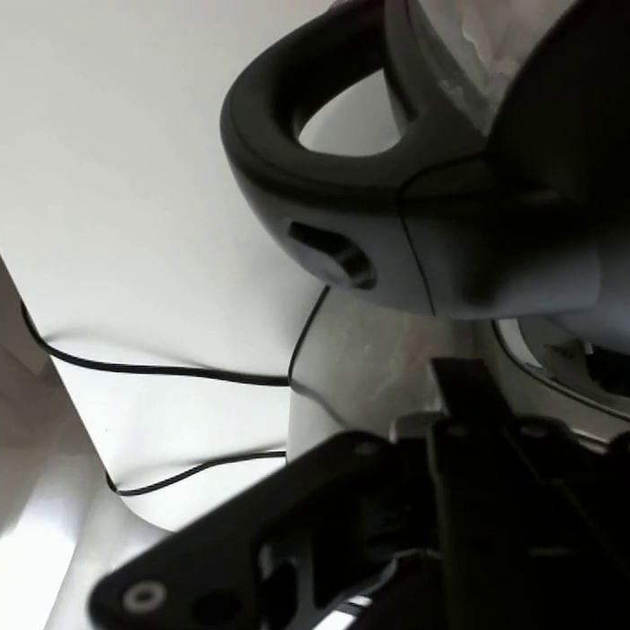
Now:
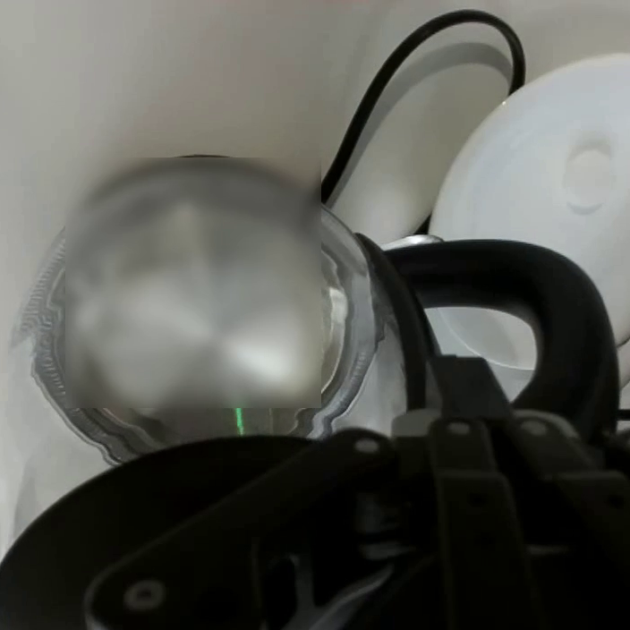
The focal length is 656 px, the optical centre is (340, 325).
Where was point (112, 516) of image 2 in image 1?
moved
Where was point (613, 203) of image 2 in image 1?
out of view
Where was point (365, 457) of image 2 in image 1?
on the gripper
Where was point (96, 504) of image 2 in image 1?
moved
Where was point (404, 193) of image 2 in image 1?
out of view
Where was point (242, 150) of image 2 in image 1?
out of view
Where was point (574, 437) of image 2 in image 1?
on the gripper
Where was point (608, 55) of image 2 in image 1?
out of view
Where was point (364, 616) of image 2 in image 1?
on the gripper
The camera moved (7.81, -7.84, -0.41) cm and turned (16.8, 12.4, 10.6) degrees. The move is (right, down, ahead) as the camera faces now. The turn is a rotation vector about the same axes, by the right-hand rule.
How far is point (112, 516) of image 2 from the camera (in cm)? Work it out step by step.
Match in image 1: it moved, so can't triangulate
Estimated depth ≈ 13.6 cm
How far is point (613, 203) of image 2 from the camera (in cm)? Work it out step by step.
Match in image 1: out of view, so can't triangulate
Estimated depth ≈ 34.7 cm
